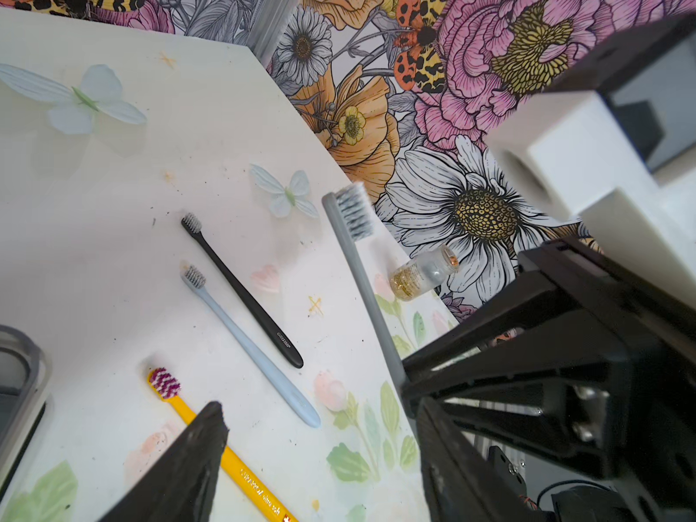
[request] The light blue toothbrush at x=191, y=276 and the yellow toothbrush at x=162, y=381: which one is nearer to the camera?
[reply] the yellow toothbrush
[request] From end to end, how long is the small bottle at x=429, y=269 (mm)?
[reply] It measures roughly 102 mm.
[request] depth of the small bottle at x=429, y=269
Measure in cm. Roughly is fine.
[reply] Depth: 42 cm.
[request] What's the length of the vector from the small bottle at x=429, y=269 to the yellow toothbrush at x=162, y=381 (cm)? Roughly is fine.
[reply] The distance is about 35 cm.
